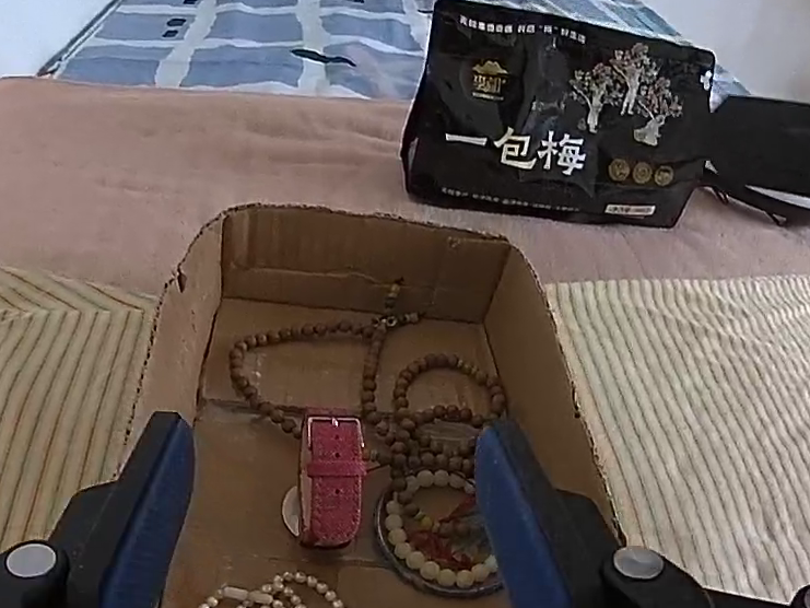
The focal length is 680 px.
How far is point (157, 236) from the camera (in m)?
0.43
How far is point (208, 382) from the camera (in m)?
0.33
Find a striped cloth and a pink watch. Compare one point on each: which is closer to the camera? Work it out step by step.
Striped cloth: pixel (761, 399), depth ≈ 35.5 cm
Pink watch: pixel (330, 479), depth ≈ 23.7 cm
Comparison: 23.7 < 35.5
Answer: pink watch
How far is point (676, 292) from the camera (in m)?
0.43
